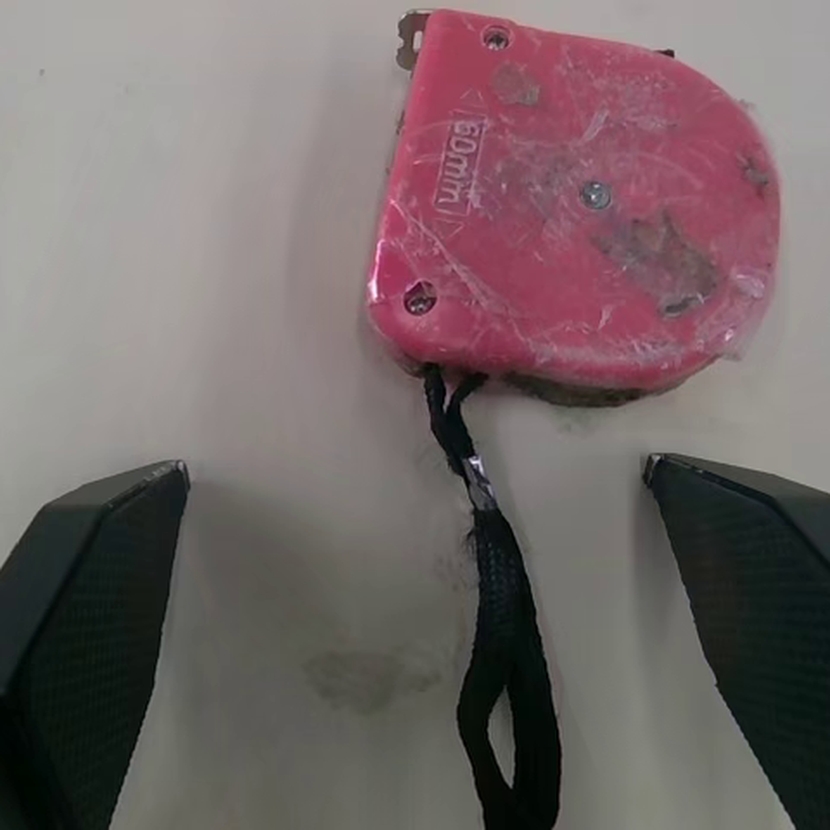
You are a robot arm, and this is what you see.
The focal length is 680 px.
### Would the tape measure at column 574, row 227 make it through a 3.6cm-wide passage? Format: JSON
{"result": false}

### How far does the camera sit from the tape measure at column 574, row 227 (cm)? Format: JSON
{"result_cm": 9.9}

